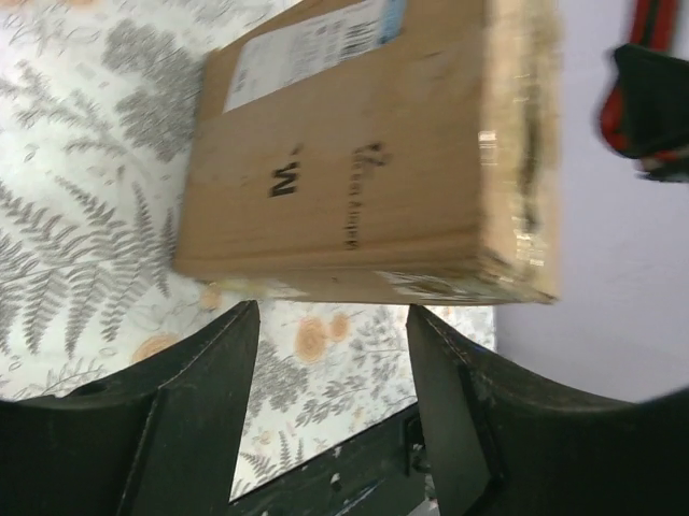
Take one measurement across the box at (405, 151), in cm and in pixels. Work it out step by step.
True span: about 22.6 cm
Opposite edges: (193, 149), (558, 153)
Apparent span = sqrt((558 - 193)^2 + (153 - 149)^2) = 365 px
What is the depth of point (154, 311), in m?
0.28
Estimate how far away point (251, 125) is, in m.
0.25
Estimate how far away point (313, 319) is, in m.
0.39
